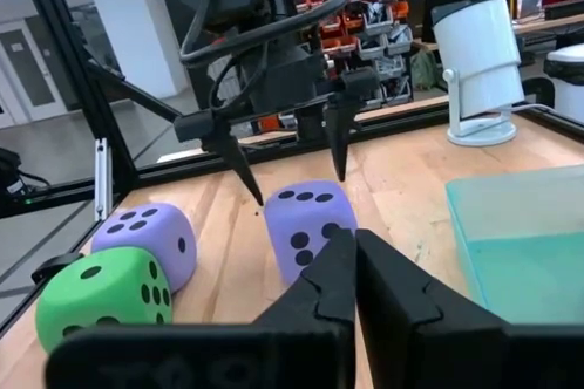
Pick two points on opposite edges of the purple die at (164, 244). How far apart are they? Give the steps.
Real size ≈ 9.7 cm
Opposite edges: (111, 218), (196, 260)
Size in the image = √((196 - 111)² + (260 - 218)²) = 95 px
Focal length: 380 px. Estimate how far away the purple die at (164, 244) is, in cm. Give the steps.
Depth = focal length · real size / size in the image = 380 · 9.7 / 95 = 38.8 cm
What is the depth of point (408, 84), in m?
2.206
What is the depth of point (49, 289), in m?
0.299
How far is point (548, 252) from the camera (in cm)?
33.2
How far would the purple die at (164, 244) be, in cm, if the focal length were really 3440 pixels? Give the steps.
Depth = focal length · real size / size in the image = 3440 · 9.7 / 95 = 351.2 cm
